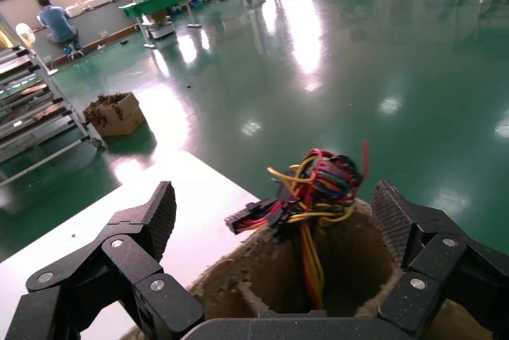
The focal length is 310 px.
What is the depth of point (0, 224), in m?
2.155
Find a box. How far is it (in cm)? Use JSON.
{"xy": [123, 117], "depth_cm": 258.0}
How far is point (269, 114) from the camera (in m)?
2.397
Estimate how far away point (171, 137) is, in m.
2.520
